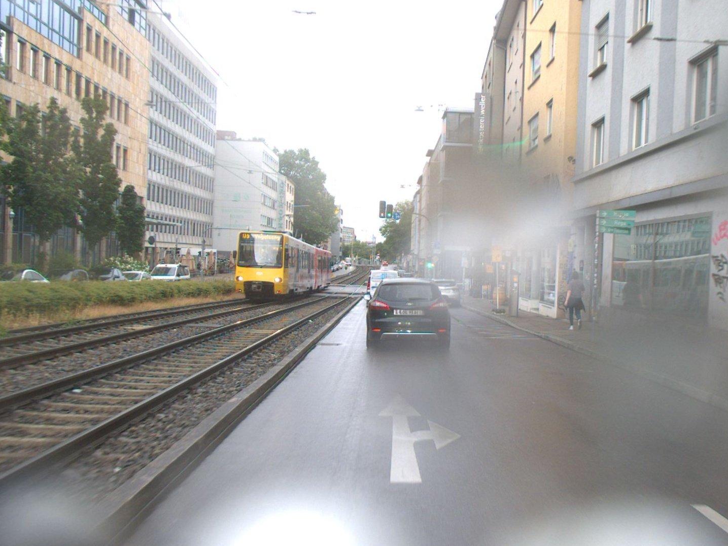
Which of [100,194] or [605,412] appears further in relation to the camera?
[100,194]

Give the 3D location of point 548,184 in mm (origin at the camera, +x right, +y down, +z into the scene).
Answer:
(7721, -3517, 33982)

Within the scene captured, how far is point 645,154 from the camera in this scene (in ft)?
66.7

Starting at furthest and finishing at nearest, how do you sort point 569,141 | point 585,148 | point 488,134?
point 488,134, point 569,141, point 585,148

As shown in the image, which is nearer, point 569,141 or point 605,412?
point 605,412

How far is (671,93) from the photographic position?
61.2ft

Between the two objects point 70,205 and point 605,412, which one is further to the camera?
point 70,205

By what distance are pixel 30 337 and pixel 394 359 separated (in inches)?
287

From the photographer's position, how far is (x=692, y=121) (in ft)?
58.1

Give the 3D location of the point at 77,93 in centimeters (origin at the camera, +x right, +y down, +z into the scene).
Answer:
(-1824, -1093, 5348)

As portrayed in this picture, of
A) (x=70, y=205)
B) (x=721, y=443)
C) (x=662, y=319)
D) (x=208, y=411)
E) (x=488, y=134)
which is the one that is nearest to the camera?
(x=721, y=443)

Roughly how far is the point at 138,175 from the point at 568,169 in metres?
45.3

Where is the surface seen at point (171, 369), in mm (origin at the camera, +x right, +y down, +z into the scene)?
(-3164, 1515, 13733)

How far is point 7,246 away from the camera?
4488 centimetres

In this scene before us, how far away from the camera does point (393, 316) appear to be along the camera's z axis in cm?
1649

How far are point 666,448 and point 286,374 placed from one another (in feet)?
21.6

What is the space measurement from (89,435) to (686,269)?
13521 mm

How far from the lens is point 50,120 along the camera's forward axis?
137ft

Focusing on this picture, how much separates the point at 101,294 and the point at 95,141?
2502 cm

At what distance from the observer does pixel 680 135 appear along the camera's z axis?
57.6 ft

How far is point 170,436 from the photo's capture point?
25.1ft

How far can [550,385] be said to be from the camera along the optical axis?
39.7 feet

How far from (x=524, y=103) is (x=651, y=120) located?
19.7 m
